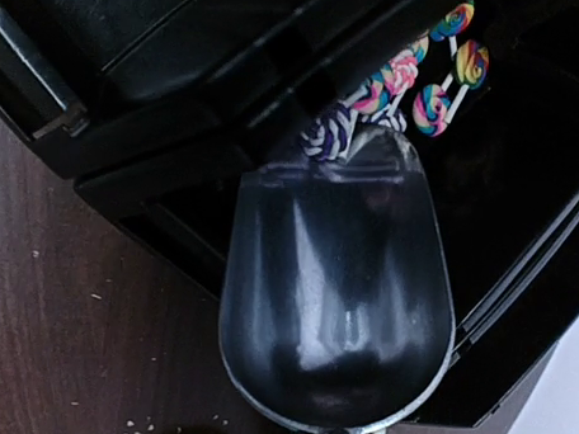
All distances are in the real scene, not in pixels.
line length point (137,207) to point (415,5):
3.1 in.
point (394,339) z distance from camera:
3.7 in.
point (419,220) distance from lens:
4.3 in.
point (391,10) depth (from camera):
2.9 in.
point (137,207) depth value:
4.1 in.
